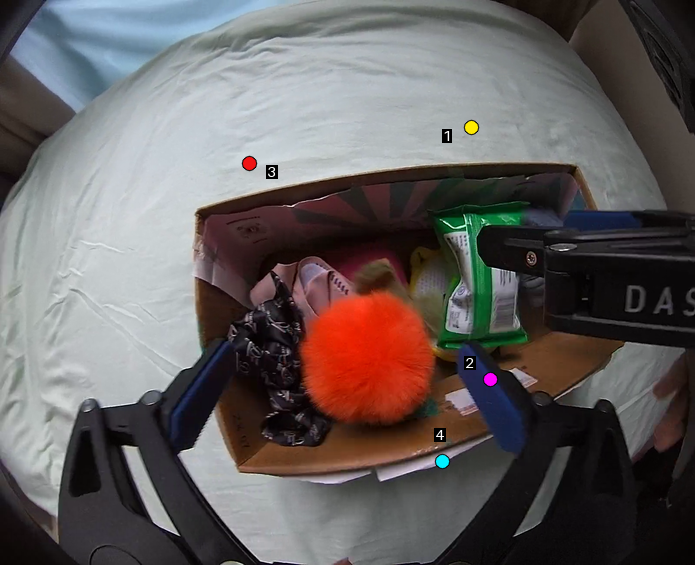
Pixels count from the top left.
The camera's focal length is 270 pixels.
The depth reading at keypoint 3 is 0.272 m.
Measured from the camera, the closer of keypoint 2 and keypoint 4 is keypoint 2.
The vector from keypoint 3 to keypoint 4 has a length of 0.325 m.
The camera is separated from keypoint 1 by 0.275 m.
